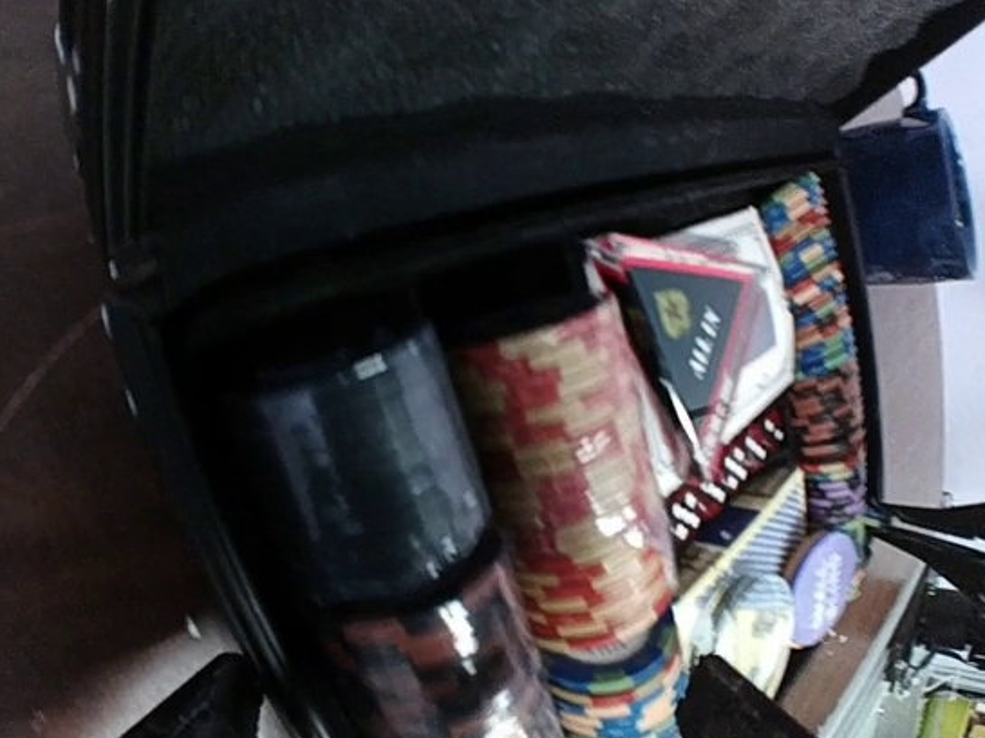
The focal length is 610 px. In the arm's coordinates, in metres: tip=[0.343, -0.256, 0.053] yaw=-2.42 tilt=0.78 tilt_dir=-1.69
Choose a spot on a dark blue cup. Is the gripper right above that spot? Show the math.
Dark blue cup: pixel (909, 198)
Going straight down, the gripper lands at: (471, 692)
Error right in the image ≈ 0.231 m
Error up in the image ≈ 0.144 m
Image right, in the arm's axes = (cos(yaw), sin(yaw)) = (cos(-2.42), sin(-2.42)) = (-0.751, -0.661)
Image up, in the arm's axes = (-sin(yaw), cos(yaw)) = (0.661, -0.751)
Move = error right · image right + error up · image up = 0.231 · (-0.751, -0.661) + 0.144 · (0.661, -0.751) = (-0.078, -0.261) m
Target = tip + move = (0.343, -0.256) + (-0.078, -0.261) = (0.265, -0.517) m
Distance to move = √((-0.078)² + (-0.261)²) = 0.272 m
Lined up (within 0.02 m)? 0.272 ≥ 0.02, so no
